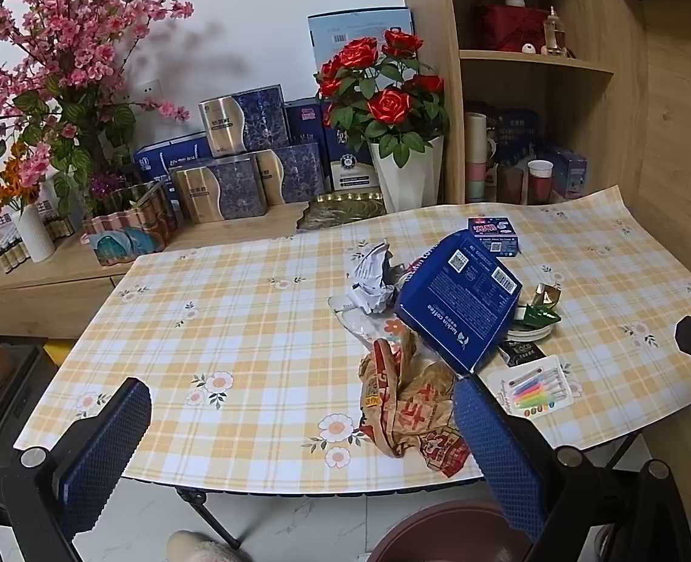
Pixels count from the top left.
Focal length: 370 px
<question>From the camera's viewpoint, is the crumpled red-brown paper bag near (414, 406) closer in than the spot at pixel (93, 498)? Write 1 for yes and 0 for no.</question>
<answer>0</answer>
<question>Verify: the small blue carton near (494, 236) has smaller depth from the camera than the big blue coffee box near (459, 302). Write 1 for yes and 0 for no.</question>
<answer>0</answer>
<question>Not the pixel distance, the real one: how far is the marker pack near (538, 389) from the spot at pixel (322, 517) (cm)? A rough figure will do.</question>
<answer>60</answer>
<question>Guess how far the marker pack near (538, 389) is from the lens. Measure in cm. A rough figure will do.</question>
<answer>39</answer>
